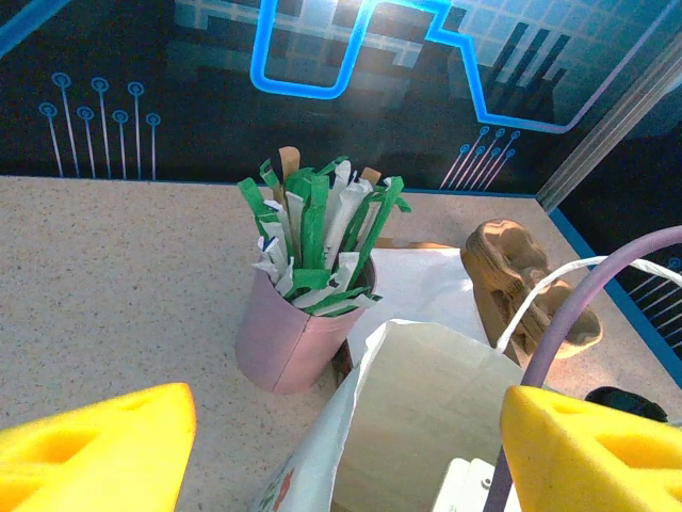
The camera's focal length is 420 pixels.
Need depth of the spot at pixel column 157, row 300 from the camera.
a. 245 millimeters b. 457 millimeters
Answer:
b
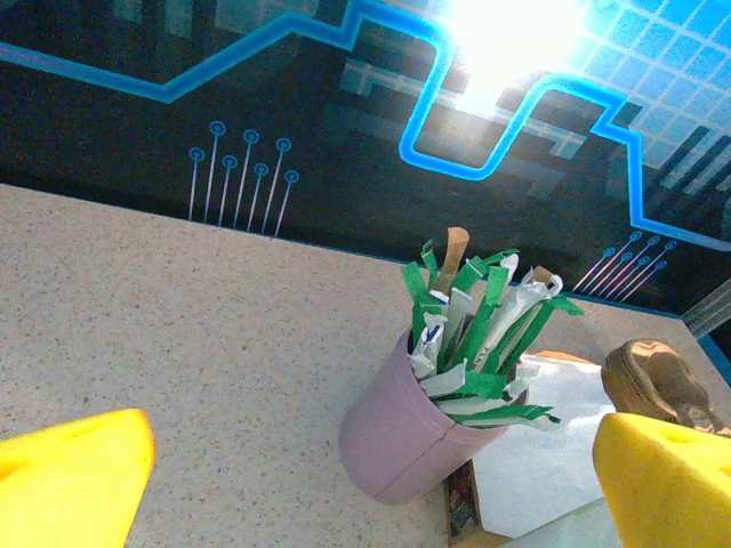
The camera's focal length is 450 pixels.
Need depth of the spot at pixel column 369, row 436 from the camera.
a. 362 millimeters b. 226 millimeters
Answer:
a
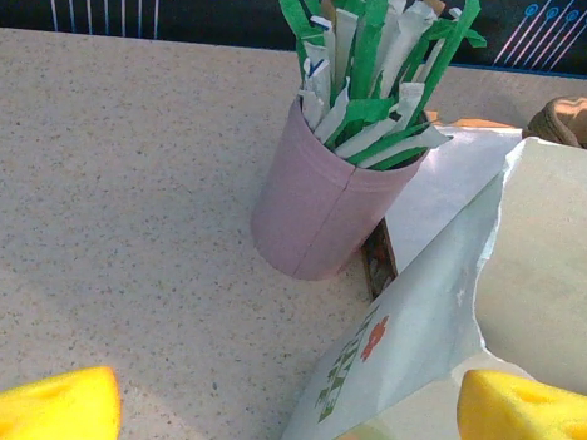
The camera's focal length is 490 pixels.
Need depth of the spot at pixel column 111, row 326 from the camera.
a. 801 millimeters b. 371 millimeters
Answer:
b
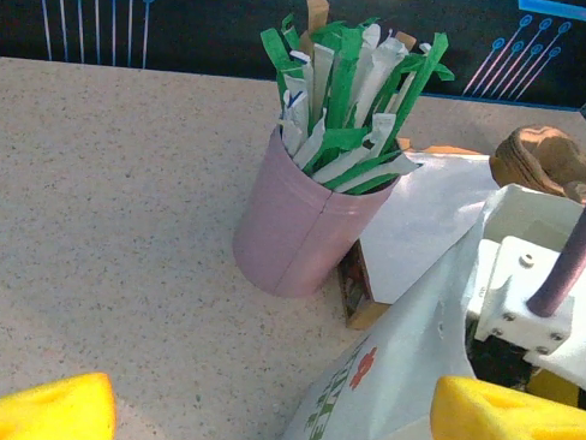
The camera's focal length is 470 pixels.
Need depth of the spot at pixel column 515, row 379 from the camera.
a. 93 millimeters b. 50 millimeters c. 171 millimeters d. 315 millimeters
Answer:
c
